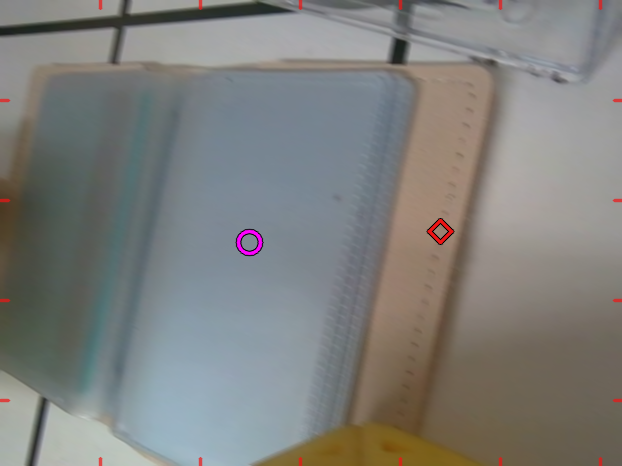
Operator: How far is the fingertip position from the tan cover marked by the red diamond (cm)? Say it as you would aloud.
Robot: Five centimetres.
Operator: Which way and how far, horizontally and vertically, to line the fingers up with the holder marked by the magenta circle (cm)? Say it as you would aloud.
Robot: Left: three centimetres / up: three centimetres.
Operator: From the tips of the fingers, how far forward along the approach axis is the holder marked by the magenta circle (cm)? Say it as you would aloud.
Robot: Three centimetres.
